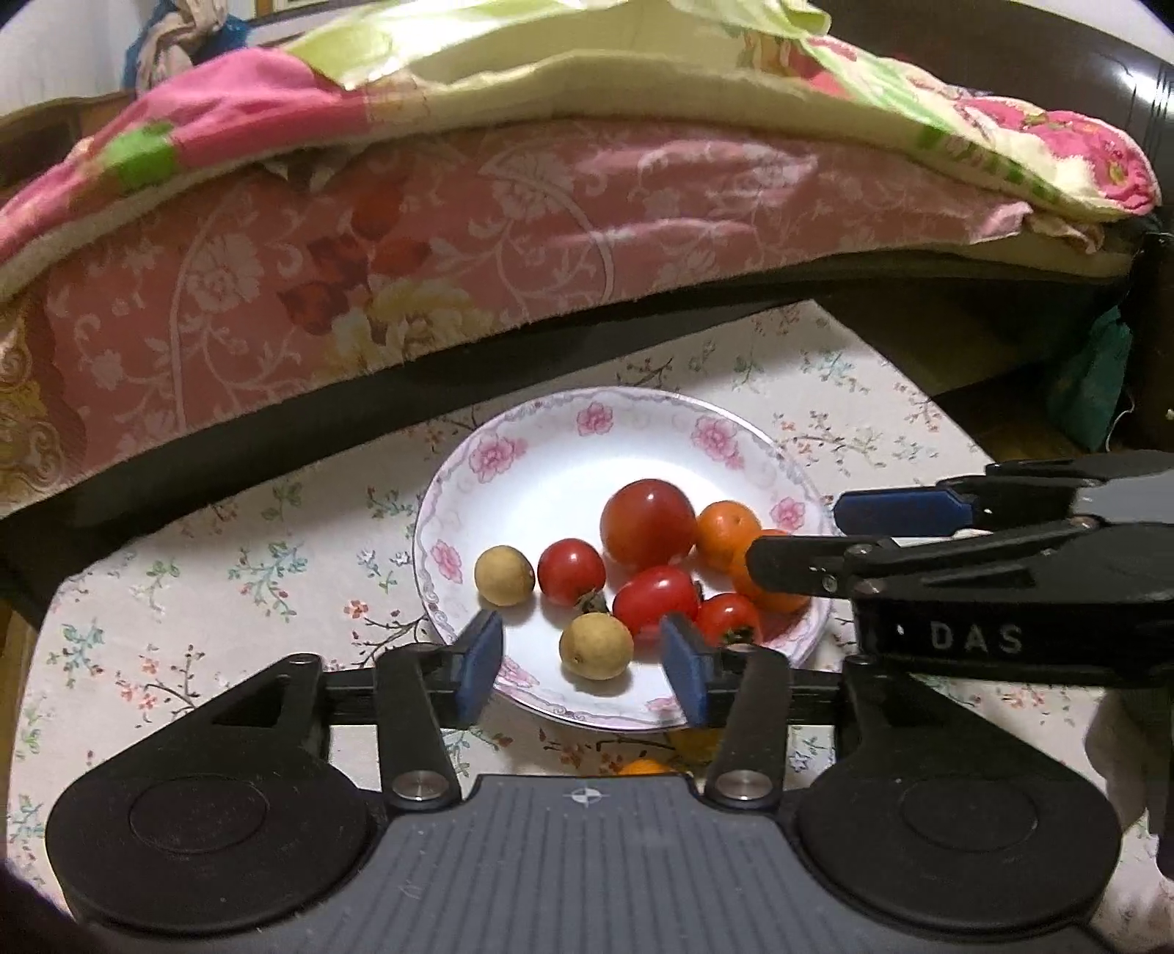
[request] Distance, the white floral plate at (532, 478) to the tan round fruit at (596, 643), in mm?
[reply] 109
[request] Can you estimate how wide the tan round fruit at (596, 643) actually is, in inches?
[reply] 1.1
